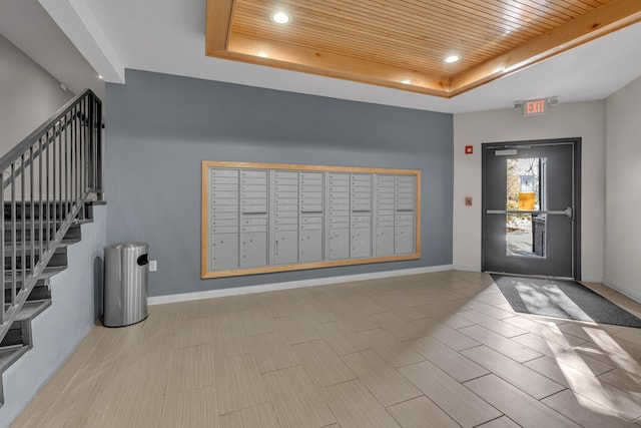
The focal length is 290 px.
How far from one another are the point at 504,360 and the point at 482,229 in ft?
9.24

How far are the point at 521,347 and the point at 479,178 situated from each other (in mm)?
2874

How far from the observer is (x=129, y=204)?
3.05m

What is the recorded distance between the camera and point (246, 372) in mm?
1920

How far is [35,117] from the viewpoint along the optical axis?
380 cm

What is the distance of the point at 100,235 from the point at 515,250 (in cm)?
529

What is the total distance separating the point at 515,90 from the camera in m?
3.62

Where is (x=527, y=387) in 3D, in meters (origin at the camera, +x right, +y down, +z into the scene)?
(1.25, 1.04, 1.77)

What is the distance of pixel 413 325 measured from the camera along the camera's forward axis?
8.66 ft

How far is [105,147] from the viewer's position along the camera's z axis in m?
2.98

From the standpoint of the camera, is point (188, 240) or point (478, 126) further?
point (478, 126)

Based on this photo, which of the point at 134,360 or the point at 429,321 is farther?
the point at 429,321

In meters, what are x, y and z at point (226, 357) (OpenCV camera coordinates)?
(-0.67, 1.03, 2.11)

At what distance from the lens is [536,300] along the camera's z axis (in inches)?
131

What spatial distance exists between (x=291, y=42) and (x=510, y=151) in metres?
3.54

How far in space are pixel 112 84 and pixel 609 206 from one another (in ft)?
19.8

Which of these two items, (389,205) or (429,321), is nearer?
(429,321)

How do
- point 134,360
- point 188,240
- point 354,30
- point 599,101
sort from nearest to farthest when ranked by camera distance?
point 134,360 → point 354,30 → point 188,240 → point 599,101

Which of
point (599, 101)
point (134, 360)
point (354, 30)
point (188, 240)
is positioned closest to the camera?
point (134, 360)

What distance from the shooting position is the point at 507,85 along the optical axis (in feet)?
11.3

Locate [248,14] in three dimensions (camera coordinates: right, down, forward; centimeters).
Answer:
(-58, -162, 239)

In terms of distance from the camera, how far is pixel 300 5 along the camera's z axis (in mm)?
2289

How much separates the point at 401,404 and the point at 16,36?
15.6 feet
